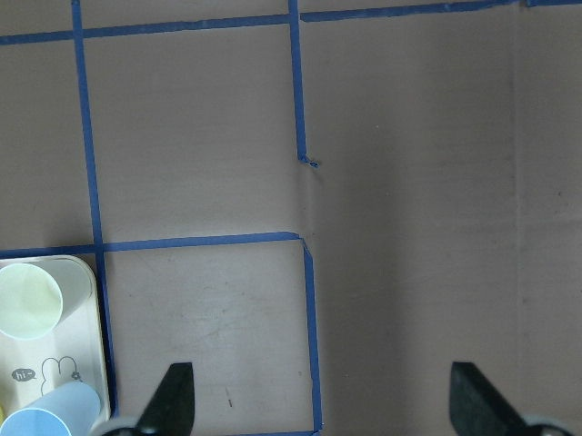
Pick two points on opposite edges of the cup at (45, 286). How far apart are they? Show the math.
Real size ~ 7.6 cm
Endpoints: (45, 259), (45, 333)
Apparent size = 333 - 259 = 74 px
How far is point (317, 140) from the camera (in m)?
0.471
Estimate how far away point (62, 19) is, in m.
0.465
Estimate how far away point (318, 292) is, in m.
0.484
